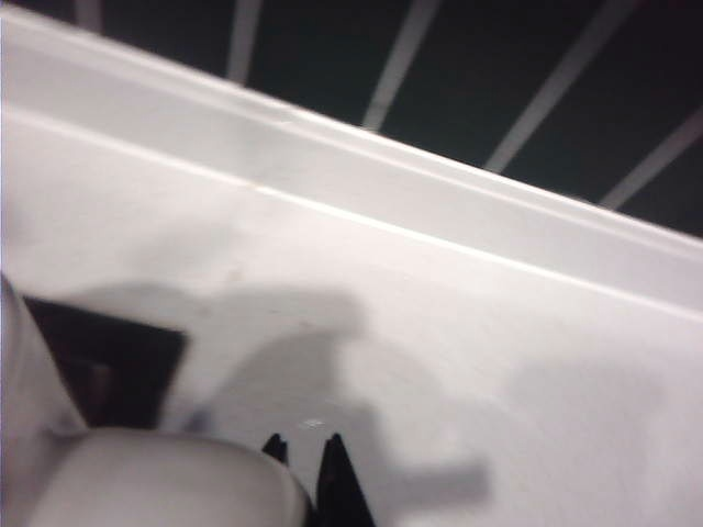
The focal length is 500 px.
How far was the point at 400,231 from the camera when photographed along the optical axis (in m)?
0.32

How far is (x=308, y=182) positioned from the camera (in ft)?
0.99

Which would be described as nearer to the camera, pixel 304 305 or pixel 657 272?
pixel 304 305

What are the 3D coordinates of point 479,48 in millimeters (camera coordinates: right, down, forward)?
(59, -103, 244)

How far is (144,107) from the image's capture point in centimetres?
27.6

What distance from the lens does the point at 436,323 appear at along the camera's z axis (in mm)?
293

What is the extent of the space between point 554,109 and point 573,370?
15.3 cm

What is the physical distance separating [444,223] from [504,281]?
0.186ft

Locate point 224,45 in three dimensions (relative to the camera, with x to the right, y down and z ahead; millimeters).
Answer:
(-68, -111, 257)

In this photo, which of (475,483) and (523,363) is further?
(523,363)

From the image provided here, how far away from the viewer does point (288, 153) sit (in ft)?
0.94

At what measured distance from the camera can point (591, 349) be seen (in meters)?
0.32

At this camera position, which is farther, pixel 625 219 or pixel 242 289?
pixel 625 219

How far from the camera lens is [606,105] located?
26.0cm

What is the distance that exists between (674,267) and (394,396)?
20.2cm

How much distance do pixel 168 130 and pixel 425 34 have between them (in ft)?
0.49

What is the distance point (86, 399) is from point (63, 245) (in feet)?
0.27

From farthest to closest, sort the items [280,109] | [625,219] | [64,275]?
[625,219], [280,109], [64,275]

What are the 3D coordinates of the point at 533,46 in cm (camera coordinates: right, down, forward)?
(8.4, -10.3, 23.9)

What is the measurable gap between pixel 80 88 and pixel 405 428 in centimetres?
25.0

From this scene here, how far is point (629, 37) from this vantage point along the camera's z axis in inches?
9.12

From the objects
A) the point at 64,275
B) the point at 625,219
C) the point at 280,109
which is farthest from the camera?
the point at 625,219

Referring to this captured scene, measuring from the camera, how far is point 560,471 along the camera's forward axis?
0.26 metres
